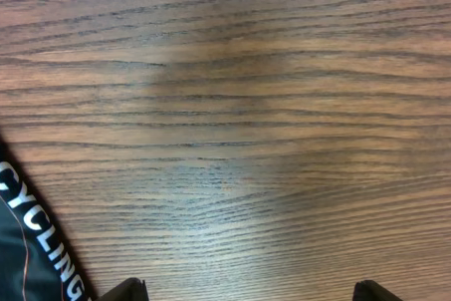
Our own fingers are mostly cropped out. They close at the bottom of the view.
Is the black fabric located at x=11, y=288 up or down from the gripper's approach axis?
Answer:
down
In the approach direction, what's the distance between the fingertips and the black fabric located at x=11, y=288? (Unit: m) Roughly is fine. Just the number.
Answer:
0.06
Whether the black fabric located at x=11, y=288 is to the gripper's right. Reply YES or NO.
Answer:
NO
